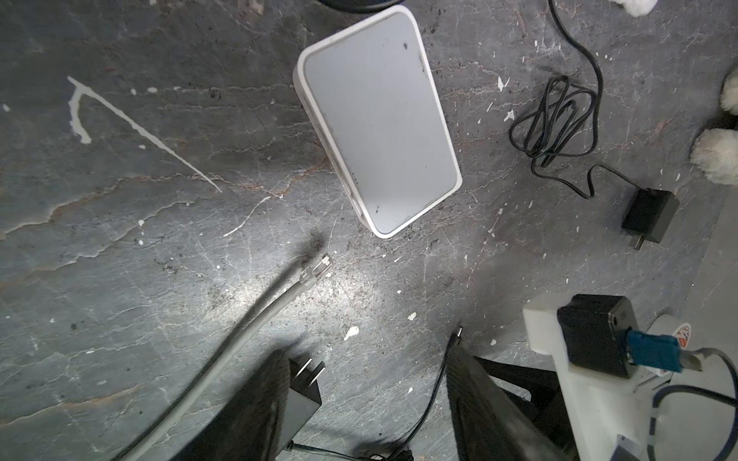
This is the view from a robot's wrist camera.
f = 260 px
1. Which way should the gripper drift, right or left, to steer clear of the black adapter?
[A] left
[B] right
A
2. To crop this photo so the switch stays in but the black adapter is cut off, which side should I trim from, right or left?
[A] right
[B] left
A
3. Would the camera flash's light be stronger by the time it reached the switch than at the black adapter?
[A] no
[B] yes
B
